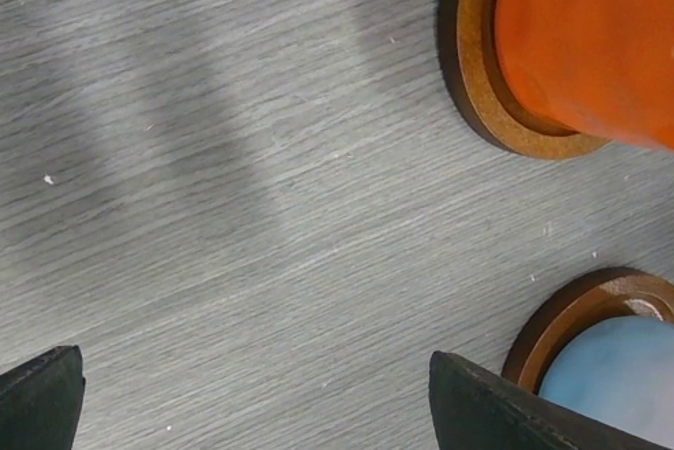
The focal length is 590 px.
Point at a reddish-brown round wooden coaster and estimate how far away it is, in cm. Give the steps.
Location: (615, 292)
Endpoints: (507, 355), (673, 286)
Span in pixels = sqrt((673 - 507)^2 + (355 - 286)^2) = 180 px
Physical span: about 8.9 cm
Distance from the camera = focal length * physical span / span in pixels = 590 * 8.9 / 180 = 29.2 cm
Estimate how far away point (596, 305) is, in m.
0.272
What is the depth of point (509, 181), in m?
0.247
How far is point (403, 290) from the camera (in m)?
0.251
